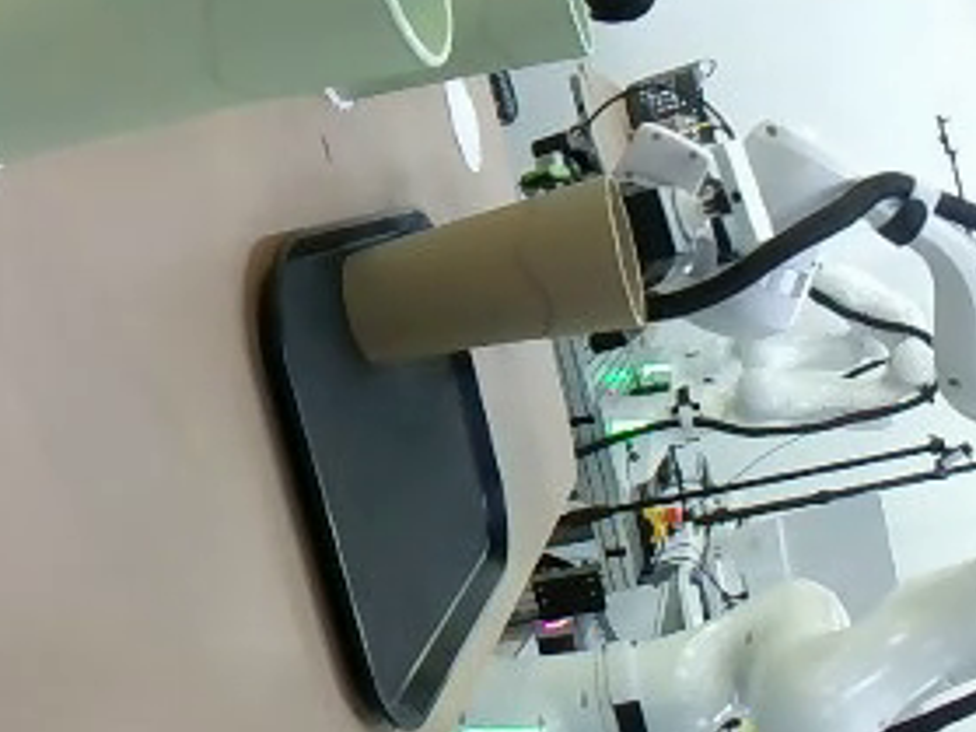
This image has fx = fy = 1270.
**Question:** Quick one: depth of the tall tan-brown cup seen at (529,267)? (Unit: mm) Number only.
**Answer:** 647

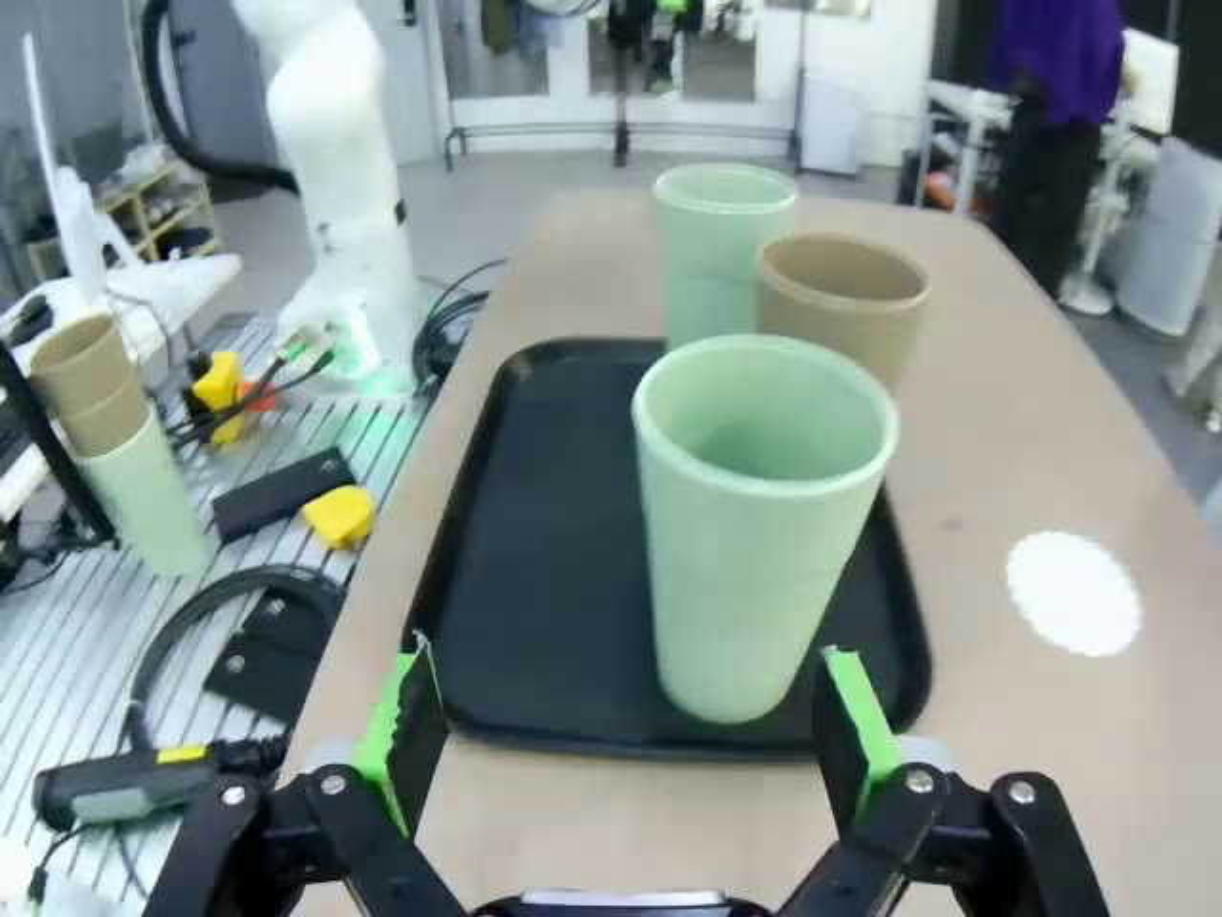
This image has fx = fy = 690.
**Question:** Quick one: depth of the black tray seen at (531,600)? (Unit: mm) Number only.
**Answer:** 359

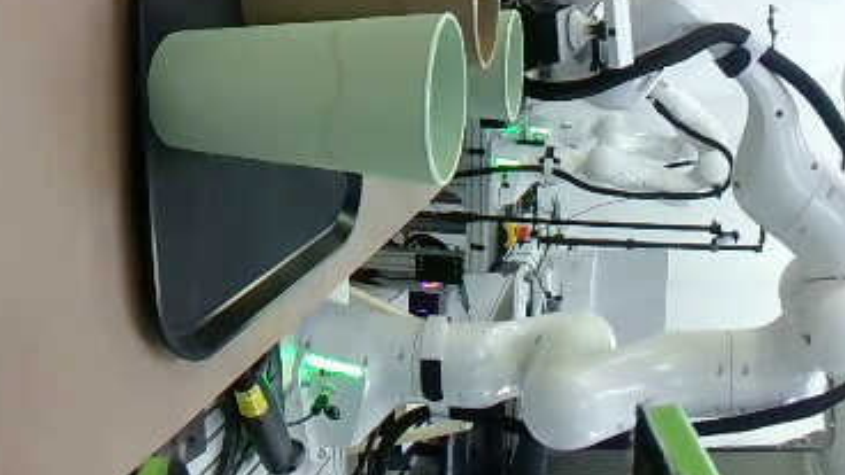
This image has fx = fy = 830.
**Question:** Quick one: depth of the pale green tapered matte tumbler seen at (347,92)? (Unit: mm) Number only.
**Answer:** 372

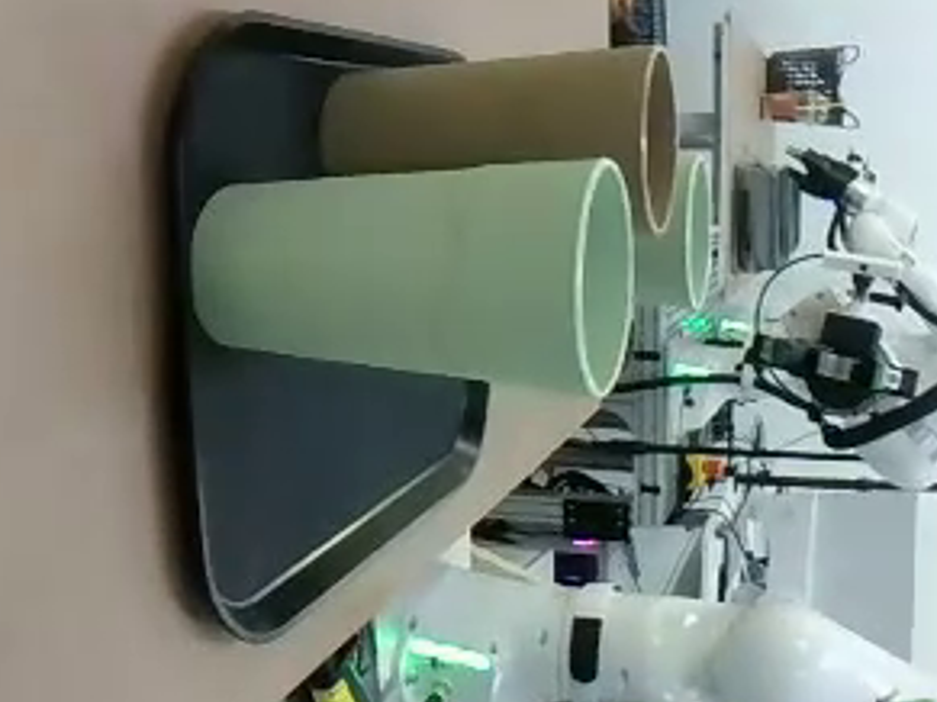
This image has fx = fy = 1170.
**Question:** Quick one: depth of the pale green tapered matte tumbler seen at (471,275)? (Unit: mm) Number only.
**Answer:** 376

